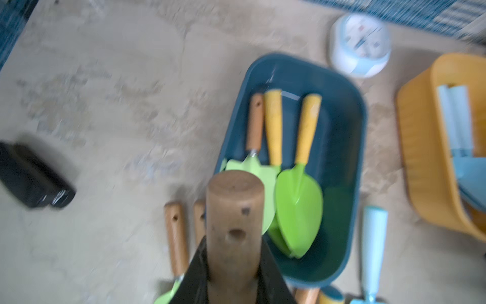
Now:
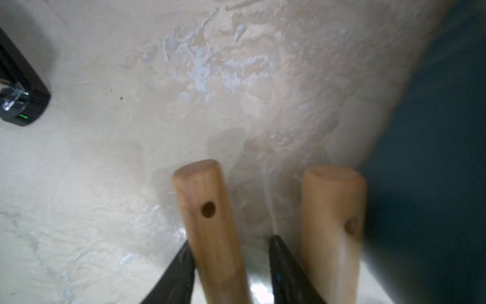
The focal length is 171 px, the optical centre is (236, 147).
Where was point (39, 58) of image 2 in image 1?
[69, 174]
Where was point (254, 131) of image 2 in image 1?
[174, 190]
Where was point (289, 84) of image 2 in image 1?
[186, 169]
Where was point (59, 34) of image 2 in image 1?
[81, 163]
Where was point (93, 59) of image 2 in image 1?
[99, 172]
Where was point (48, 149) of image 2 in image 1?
[74, 217]
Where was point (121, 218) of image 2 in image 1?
[115, 242]
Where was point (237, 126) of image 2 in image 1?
[167, 189]
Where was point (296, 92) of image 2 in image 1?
[189, 172]
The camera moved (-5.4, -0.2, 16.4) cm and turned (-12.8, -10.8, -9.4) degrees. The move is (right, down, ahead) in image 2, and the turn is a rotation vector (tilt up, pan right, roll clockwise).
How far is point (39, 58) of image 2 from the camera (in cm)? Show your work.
In image 1: (69, 174)
Lens distortion: small
Corrected for the turn = (69, 174) rotated by (12.8, 10.8, 9.4) degrees = (123, 113)
Shift in x = 123 - 39 = 84 px
Pixels from centre = 123 - 236 = -113 px
Depth = (focal length * move right - pixels from centre * move ahead) / shift = (171 * (-5.4) - (-113) * 16.4) / 84 = (-923.4 - (-1853.2)) / 84 = 929.8 / 84 = 11.1 cm
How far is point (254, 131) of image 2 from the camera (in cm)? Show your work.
In image 1: (174, 190)
Lens distortion: small
Corrected for the turn = (174, 190) rotated by (12.8, 10.8, 9.4) degrees = (207, 143)
Shift in x = 207 - 254 = -47 px
Pixels from centre = 207 - 236 = -29 px
Depth = (focal length * move right - pixels from centre * move ahead) / shift = (171 * (-5.4) - (-29) * 16.4) / (-47) = (-923.4 - (-475.6)) / (-47) = -447.8 / (-47) = 9.5 cm
